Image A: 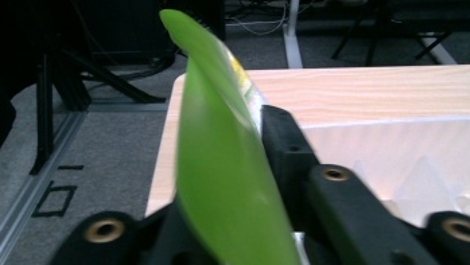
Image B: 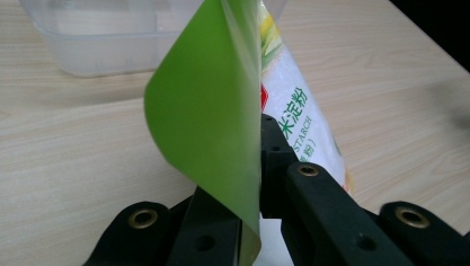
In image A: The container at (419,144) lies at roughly 0.7ft from the camera.
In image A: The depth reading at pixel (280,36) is 5.3ft.
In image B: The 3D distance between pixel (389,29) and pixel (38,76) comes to 1.9ft.
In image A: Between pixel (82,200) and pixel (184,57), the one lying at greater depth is pixel (184,57).
